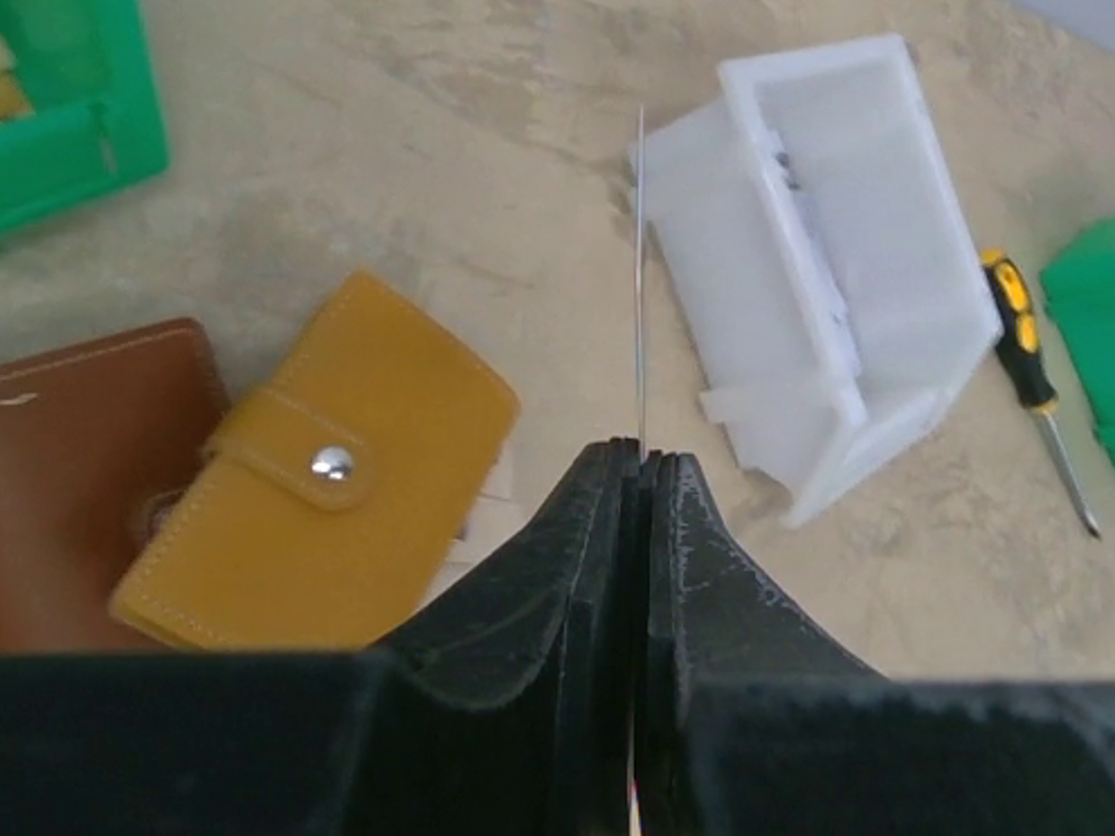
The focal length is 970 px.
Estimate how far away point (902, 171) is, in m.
0.439
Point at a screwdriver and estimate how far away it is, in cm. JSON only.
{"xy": [1021, 362], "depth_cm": 56.2}
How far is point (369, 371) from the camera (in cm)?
26.9
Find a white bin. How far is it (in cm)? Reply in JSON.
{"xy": [763, 273], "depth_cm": 37.2}
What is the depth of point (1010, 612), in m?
0.535
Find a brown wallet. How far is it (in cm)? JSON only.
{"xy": [300, 547], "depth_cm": 24.9}
